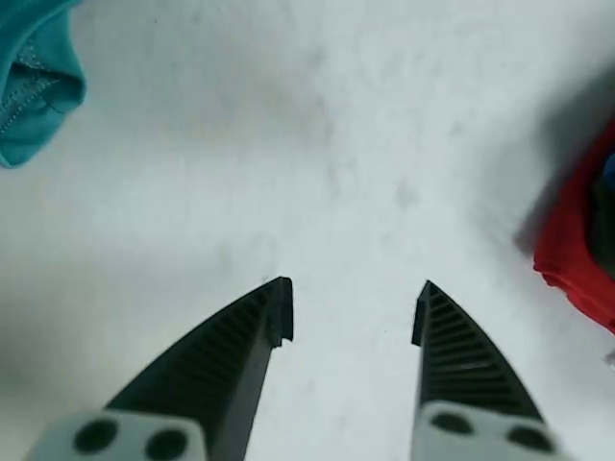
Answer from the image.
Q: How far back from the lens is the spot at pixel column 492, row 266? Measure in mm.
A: 199 mm
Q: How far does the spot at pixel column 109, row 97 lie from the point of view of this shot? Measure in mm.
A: 171 mm
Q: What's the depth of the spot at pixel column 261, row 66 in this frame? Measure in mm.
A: 174 mm
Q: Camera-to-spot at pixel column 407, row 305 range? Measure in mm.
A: 199 mm
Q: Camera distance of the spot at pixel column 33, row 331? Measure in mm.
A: 185 mm
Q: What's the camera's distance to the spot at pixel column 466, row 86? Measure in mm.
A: 184 mm
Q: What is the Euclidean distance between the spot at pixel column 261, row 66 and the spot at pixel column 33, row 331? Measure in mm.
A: 146 mm
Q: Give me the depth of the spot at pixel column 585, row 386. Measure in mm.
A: 216 mm
